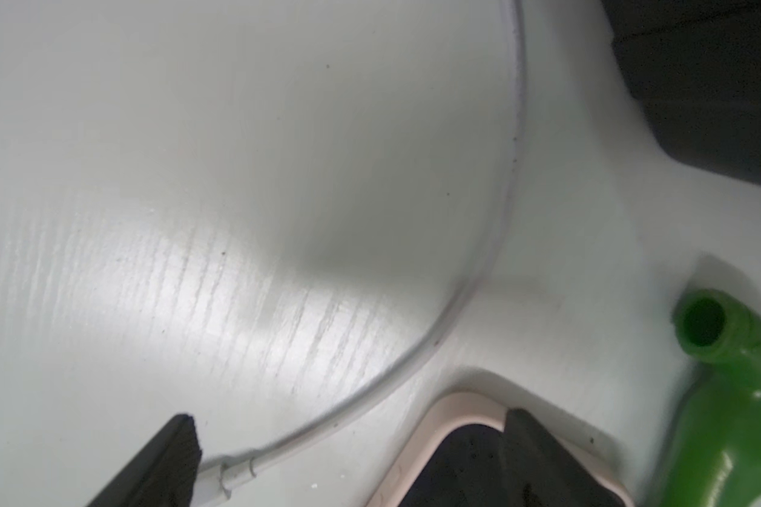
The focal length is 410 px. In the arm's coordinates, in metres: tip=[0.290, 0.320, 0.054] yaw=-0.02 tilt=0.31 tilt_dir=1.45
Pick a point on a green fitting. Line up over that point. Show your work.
Green fitting: at (758, 440)
Spot straight below the gripper: (345, 351)
Gap right in the picture ≈ 0.121 m
Gap up in the picture ≈ -0.017 m
Picture right, in the arm's axes = (cos(yaw), sin(yaw)) = (cos(-0.02), sin(-0.02)) = (1.000, -0.020)
Picture up, in the arm's axes = (-sin(yaw), cos(yaw)) = (0.020, 1.000)
Move = gap right × picture right + gap up × picture up = 0.121 × (1.000, -0.020) + (-0.017) × (0.020, 1.000) = (0.121, -0.019) m
New position = tip + move = (0.290, 0.320) + (0.121, -0.019) = (0.411, 0.301) m
Distance to move = √(0.121² + (-0.019)²) = 0.122 m
Lined up to begin with (within 0.02 m)? 0.122 ≥ 0.02, so no
